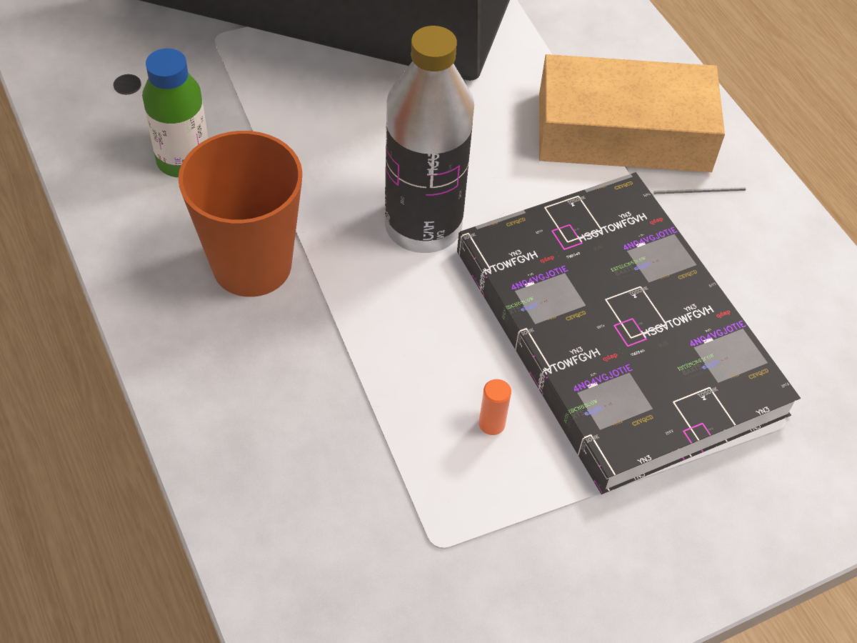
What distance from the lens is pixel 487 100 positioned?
3.429ft

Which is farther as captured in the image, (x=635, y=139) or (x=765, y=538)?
(x=635, y=139)

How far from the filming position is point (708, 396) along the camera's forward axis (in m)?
0.854

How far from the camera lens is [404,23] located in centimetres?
100.6

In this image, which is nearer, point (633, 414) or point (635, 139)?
point (633, 414)

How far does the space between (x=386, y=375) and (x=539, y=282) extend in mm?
134

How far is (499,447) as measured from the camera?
33.53 inches

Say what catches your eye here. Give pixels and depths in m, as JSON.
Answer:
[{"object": "coin", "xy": [127, 84], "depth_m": 1.039}]

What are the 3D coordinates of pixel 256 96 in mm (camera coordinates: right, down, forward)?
(-146, -191, 1037)

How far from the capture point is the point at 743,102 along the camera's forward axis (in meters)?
1.983

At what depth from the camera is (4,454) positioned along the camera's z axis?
156.3 centimetres

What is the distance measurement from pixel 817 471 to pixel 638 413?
0.133 meters

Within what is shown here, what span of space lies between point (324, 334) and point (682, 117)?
1.106ft

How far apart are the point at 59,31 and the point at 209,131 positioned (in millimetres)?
183

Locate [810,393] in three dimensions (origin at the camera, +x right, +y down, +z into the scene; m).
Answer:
(0.279, 0.052, 0.891)

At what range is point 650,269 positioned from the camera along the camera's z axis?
91.6cm

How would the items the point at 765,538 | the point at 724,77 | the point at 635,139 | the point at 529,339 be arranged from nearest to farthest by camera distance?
the point at 765,538
the point at 529,339
the point at 635,139
the point at 724,77

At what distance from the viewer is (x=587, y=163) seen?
100.6 centimetres
